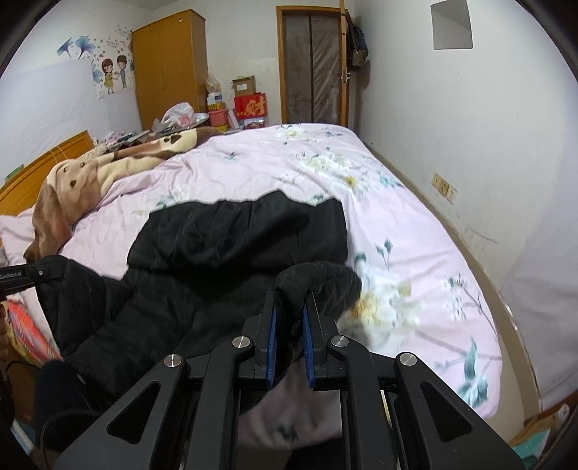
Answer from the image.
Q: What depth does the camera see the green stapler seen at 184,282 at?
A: The camera can't see the green stapler from here.
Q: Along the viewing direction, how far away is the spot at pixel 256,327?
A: Roughly 86 mm
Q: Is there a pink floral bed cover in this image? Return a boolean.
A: True
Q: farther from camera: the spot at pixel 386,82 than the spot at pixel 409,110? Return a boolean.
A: True
